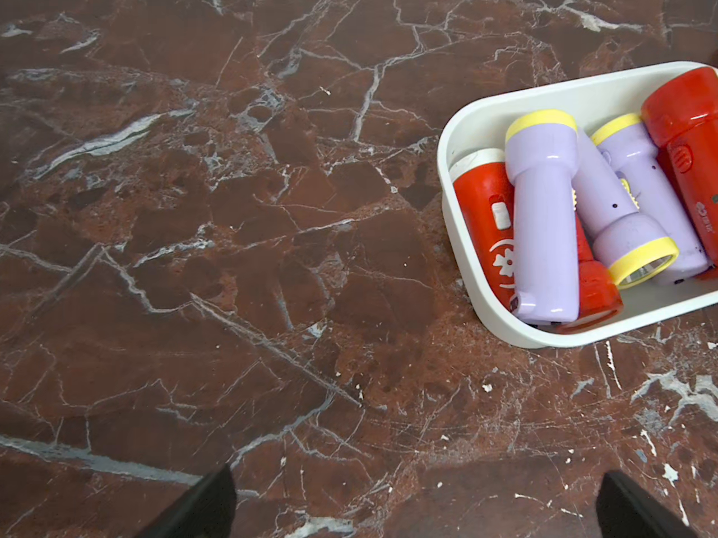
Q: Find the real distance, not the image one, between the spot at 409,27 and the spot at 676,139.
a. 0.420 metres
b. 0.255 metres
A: b
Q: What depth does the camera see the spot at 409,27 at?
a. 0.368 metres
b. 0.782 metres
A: a
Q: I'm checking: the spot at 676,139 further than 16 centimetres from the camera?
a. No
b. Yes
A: b
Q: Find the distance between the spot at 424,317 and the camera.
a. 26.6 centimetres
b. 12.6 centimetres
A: a
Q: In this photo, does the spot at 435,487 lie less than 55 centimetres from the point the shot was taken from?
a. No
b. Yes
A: b
